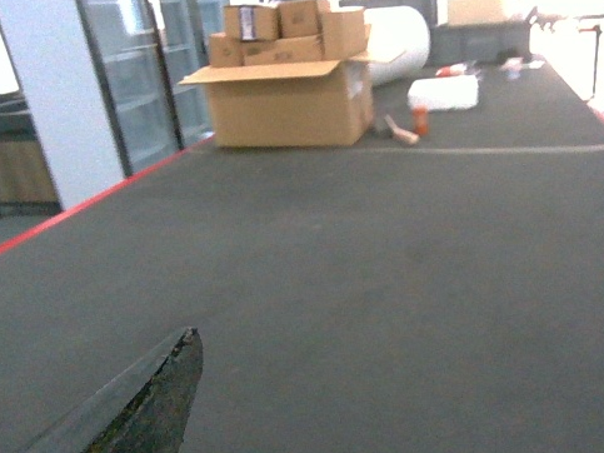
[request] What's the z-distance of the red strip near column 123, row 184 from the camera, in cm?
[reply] It's 130.8 cm away.
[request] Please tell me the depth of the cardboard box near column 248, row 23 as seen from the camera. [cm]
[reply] 139.0 cm.
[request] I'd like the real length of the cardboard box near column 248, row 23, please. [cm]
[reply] 14.6 cm or so.
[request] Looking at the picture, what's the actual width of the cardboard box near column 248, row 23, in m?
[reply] I'd say 0.096 m.
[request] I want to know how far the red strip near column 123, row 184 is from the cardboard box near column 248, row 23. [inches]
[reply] Around 22.1 in.
